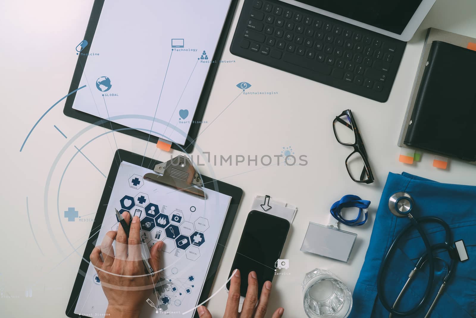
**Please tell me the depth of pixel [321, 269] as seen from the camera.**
Around 58.1 cm.

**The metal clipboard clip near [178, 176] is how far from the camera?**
Depth: 56.4 cm.

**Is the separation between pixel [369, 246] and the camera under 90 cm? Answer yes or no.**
Yes

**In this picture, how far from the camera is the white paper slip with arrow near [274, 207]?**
Around 57.6 cm.

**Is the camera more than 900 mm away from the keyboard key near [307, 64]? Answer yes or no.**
No

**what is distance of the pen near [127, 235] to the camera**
The depth is 56.5 cm.

